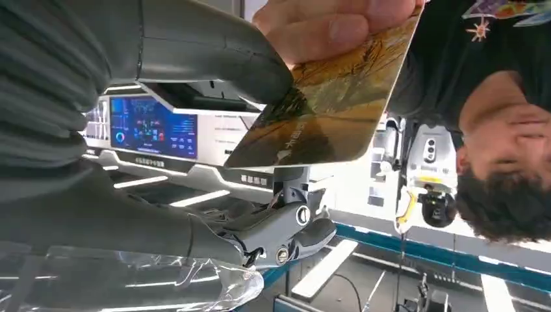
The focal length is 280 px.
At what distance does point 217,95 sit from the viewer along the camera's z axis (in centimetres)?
109.4

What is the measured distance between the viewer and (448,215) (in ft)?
5.171

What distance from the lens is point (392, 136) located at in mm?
1714

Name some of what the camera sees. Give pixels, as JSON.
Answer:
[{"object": "card", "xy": [331, 104]}]

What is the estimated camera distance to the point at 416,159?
1552 mm

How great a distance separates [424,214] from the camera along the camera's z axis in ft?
5.421

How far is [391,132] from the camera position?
1.716m

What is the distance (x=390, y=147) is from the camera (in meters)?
1.713
